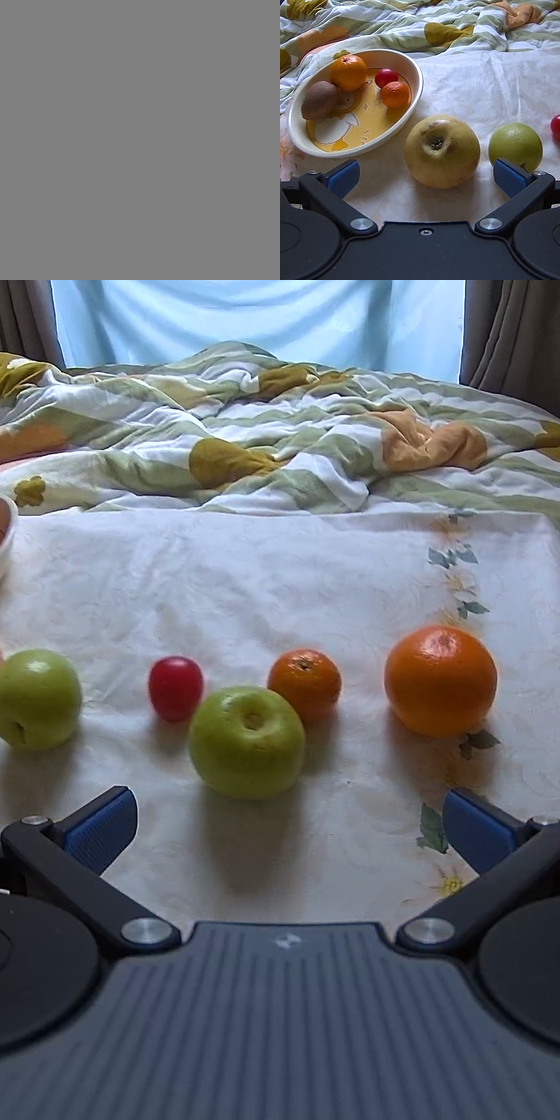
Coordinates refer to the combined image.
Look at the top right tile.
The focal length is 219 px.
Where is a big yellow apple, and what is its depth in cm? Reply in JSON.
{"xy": [442, 150], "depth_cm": 17.5}
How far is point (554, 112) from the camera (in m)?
0.244
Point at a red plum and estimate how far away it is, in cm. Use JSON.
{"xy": [386, 78], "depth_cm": 28.9}
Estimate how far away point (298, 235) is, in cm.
4.9
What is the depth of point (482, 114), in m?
0.260
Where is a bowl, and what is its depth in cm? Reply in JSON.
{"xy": [416, 94], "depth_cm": 25.8}
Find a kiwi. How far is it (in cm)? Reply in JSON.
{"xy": [319, 100], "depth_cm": 26.2}
